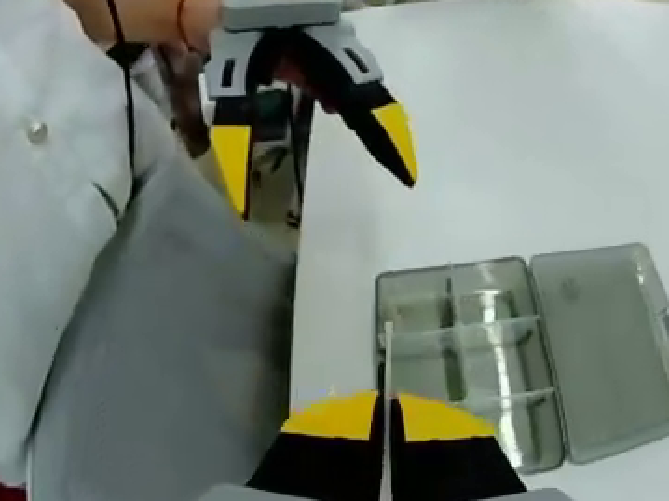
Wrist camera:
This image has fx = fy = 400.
Say which is nearer to the lens: the box at (x=610, y=341) or the surface at (x=470, y=308). The box at (x=610, y=341).
In this image, which is closer: the surface at (x=194, y=375) or the surface at (x=399, y=190)? The surface at (x=194, y=375).
What is the distance between the surface at (x=261, y=341) and the box at (x=610, y=341), measured point to point? No need to be exact. 29 cm.
Distance, the surface at (x=399, y=190) to the surface at (x=587, y=297)? No need to be exact. 21 cm.
Checking: how far is the surface at (x=79, y=205) from my camera right now? No need to be exact. 20 cm.
Taking depth into account, what's the distance between the surface at (x=194, y=375) and the surface at (x=470, y=308)? No need to be exact. 22 cm.
